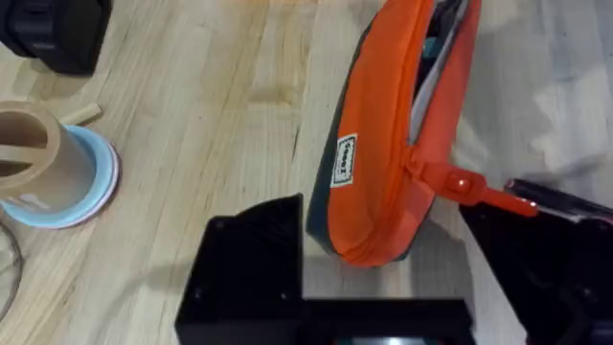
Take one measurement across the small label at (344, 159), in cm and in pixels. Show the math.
Real span ≈ 3.6 cm
Edge pixels: (341, 186), (348, 134)
Span in pixels = sqrt((348 - 341)^2 + (186 - 134)^2) = 52 px
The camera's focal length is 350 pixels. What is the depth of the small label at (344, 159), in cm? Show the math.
Depth = focal length * real span / span in pixels = 350 * 3.6 / 52 = 24.2 cm
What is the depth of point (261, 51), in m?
0.32
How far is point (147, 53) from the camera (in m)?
0.31
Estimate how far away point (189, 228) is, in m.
0.26
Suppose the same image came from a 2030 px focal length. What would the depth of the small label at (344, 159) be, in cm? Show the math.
Depth = focal length * real span / span in pixels = 2030 * 3.6 / 52 = 140.5 cm
